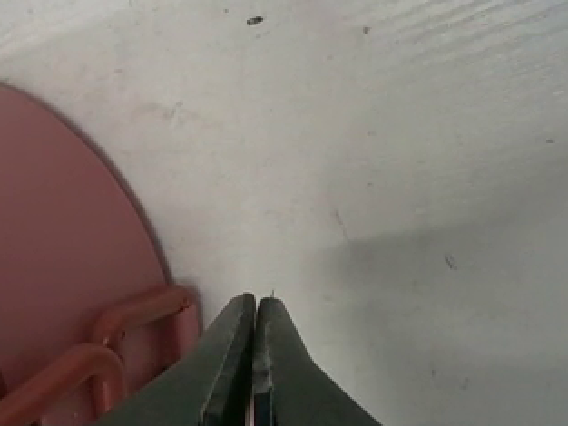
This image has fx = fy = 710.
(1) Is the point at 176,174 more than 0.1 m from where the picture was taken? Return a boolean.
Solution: true
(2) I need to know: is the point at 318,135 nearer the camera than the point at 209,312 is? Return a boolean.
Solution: true
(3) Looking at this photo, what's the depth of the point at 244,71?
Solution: The distance between the lens and the point at 244,71 is 0.177 m.
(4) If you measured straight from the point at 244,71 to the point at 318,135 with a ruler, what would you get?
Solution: The segment joining the point at 244,71 and the point at 318,135 has a length of 0.025 m.
